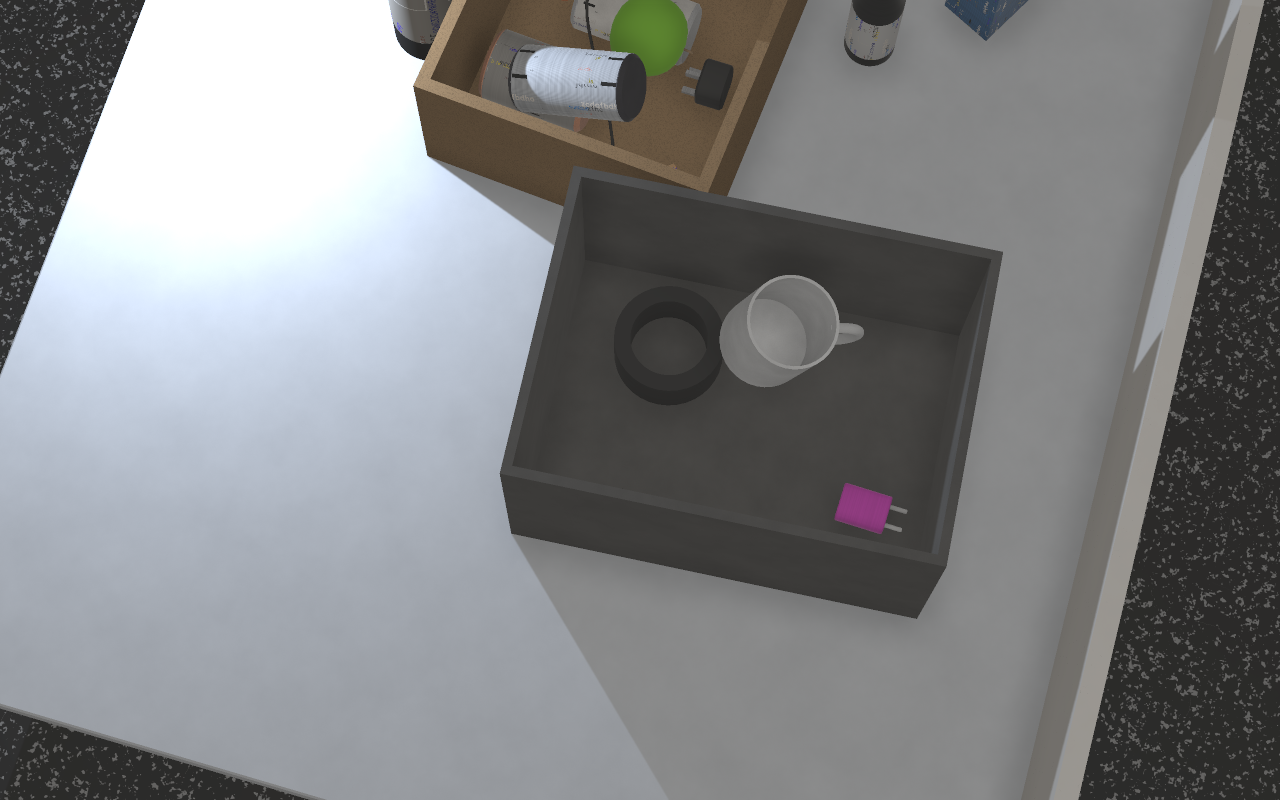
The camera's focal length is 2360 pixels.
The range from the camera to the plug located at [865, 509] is 2.27m.
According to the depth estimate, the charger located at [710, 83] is 2.39m from the camera.
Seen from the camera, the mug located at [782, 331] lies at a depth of 2.31m.
